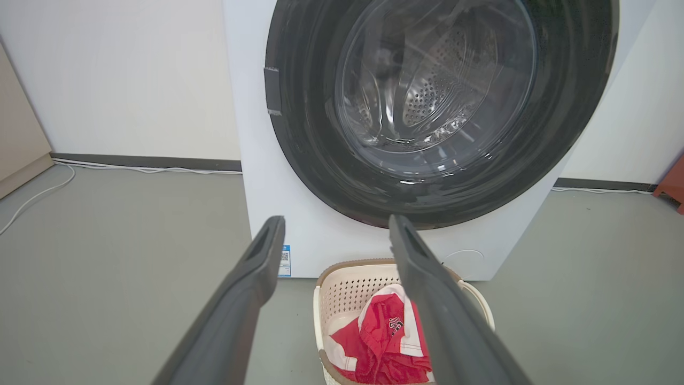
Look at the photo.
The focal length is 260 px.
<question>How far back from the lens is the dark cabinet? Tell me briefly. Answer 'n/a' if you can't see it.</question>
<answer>n/a</answer>
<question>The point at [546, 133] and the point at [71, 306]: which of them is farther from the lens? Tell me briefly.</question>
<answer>Probably the point at [71, 306].</answer>
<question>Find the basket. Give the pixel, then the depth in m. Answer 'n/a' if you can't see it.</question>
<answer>[342, 289], 0.580 m</answer>
